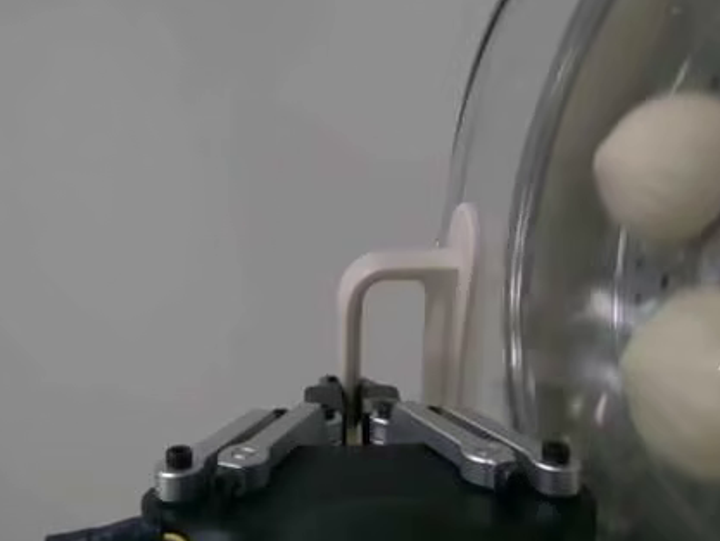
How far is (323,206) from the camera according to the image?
55.8 cm

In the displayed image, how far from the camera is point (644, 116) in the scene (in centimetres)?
29.8

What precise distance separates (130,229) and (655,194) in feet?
1.512

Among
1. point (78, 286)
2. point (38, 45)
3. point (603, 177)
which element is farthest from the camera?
point (78, 286)

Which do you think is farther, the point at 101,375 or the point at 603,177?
the point at 101,375

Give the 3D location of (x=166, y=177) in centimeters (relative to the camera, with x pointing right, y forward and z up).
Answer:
(-19.0, 54.2, 9.2)

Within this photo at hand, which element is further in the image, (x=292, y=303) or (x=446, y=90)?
(x=292, y=303)

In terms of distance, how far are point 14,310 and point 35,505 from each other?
0.772 ft

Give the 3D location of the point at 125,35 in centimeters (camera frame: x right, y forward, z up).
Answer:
(-21.9, 50.8, 21.9)

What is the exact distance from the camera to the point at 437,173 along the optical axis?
557 millimetres

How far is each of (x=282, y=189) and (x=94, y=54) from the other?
0.218 meters

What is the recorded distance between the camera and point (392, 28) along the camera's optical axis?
51.8cm

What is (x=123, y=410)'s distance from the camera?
603 millimetres

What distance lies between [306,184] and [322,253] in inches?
2.79

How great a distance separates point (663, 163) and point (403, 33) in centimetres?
30.8

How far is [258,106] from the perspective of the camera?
1.732ft

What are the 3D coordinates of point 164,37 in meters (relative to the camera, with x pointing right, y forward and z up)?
(-0.182, 0.509, 0.217)

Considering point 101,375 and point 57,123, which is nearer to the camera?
point 57,123

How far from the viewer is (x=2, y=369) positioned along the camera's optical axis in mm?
584

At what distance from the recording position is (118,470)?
0.622 m

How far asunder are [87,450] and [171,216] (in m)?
0.285

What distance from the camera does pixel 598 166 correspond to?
31.5cm

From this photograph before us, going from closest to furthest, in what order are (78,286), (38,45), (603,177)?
(603,177) < (38,45) < (78,286)
